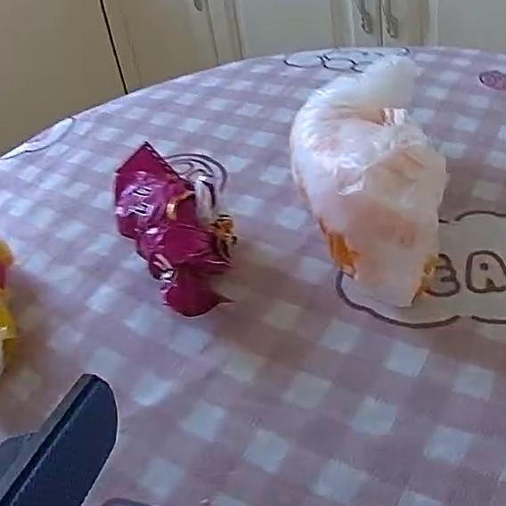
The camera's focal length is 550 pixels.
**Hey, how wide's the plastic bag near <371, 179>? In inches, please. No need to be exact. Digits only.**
2

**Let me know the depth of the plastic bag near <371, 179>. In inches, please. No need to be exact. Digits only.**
7

